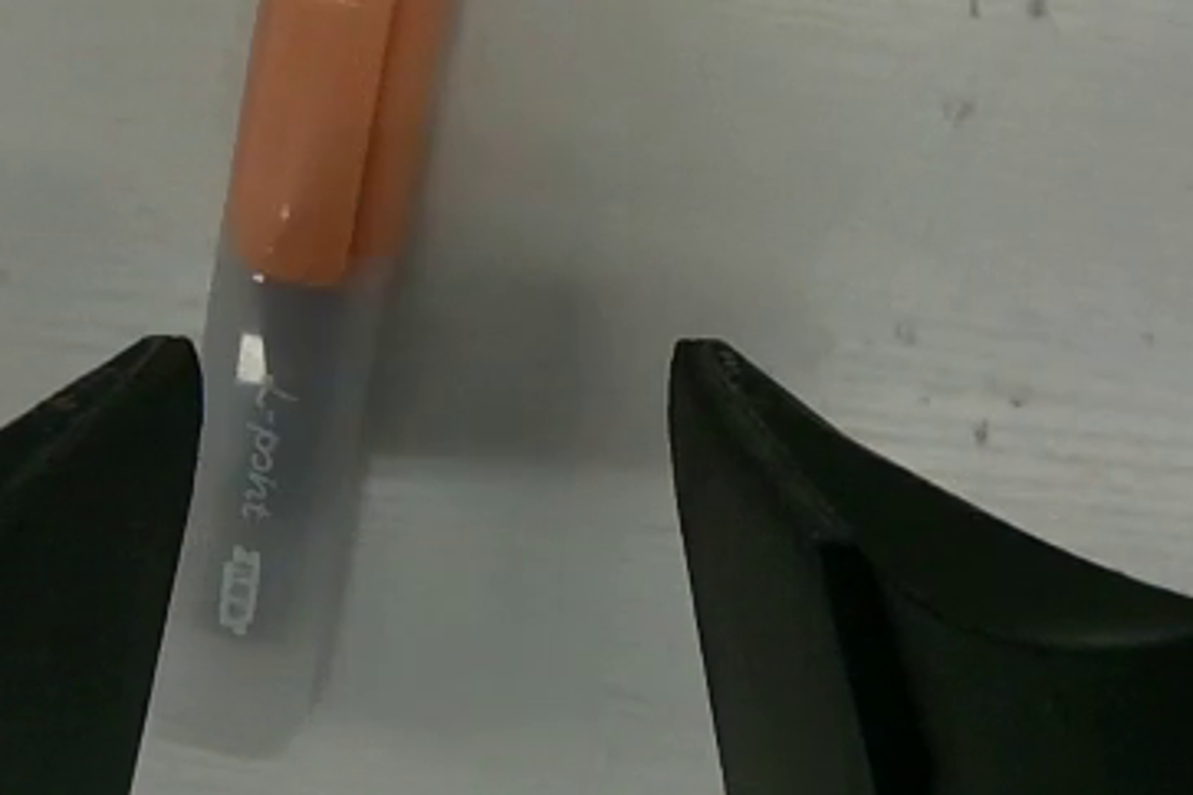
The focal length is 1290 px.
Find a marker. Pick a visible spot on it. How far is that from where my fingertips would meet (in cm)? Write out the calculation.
Where the fingertips would meet: pixel (428, 360), depth ≈ 14.9 cm
Marker: pixel (350, 31), depth ≈ 16.3 cm
Forward = object depth - fingertip depth = 16.3 - 14.9 = 1.4 cm
Right of the fingertips ≈ -1.0 cm
Down from the fingertips ≈ -4.0 cm
Distance = √(forward² + right² + down²) = √(1.4² + (-1.0)² + (-4.0)²) = 4.4 cm
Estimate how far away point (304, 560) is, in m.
0.190
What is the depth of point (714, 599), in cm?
12.3
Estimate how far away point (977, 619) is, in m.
0.065
